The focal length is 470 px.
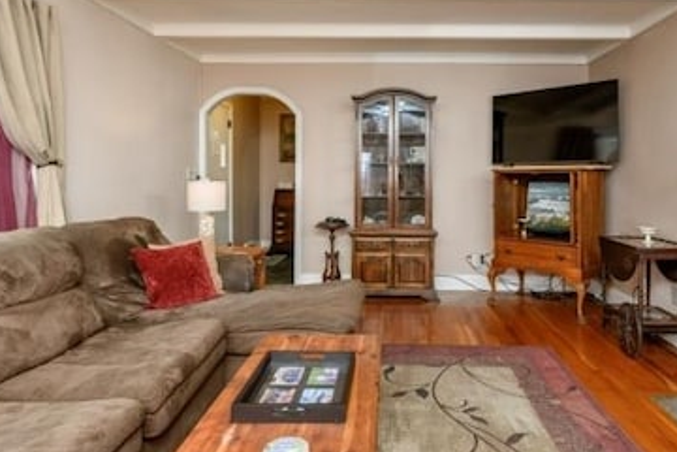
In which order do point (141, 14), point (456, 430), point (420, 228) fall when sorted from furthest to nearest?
point (420, 228)
point (141, 14)
point (456, 430)

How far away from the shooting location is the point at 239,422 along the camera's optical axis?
1536 millimetres

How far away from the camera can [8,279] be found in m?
2.18

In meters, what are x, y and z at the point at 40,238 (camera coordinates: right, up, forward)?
(-1.38, -0.04, 2.46)

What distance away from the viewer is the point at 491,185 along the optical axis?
4.83 metres

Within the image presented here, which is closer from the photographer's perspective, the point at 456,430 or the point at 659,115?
the point at 456,430

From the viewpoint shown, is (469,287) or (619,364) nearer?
(619,364)

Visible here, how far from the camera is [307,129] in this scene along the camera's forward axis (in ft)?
16.5

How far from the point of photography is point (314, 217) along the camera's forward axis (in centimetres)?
514

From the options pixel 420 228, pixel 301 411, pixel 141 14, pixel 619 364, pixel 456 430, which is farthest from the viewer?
pixel 420 228

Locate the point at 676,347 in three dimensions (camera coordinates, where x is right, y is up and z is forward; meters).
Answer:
(2.37, -0.84, 3.14)

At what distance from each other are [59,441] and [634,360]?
307 cm

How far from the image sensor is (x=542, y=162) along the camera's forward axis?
417 cm

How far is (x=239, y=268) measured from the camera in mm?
3403

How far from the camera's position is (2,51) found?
2590 millimetres

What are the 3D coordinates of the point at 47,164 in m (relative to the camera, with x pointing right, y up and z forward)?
(-1.60, 0.37, 2.87)

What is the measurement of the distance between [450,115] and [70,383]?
3.98m

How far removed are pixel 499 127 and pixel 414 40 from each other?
1.22 m

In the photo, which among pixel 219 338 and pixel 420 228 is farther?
pixel 420 228

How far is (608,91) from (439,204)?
1.95m

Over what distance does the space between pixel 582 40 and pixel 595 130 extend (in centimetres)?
80

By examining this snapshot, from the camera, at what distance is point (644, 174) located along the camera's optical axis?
3579 mm

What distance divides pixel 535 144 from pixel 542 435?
2871 millimetres
